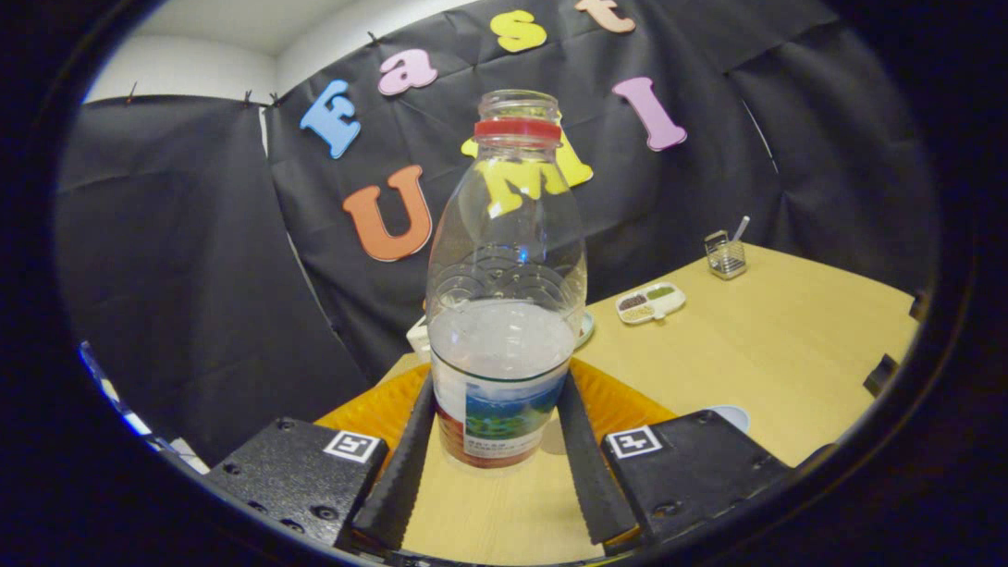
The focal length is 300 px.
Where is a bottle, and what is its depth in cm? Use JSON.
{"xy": [507, 269], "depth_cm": 9.1}
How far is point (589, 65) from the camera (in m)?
0.657
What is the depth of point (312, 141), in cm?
78.6
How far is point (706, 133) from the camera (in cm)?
65.3
